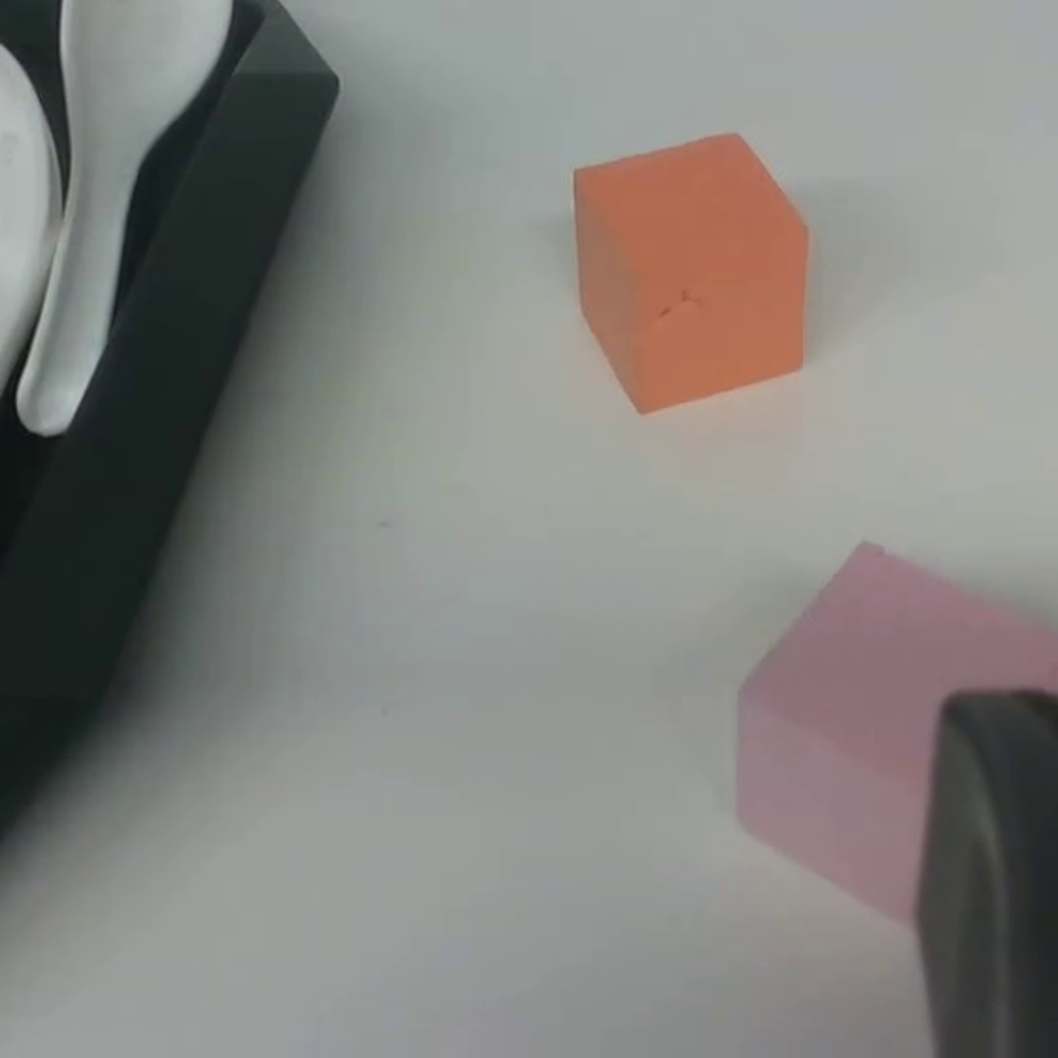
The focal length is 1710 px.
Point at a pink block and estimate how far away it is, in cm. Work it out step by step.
Location: (896, 639)
Endpoints: (790, 855), (969, 595)
Apparent span = √((969 - 790)² + (855 - 595)²) = 316 px
Real span ≈ 4.5 cm
Depth = focal length · real span / apparent span = 1710 · 4.5 / 316 = 24.4 cm
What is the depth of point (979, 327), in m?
0.327
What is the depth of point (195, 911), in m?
0.254
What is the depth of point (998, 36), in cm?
39.6
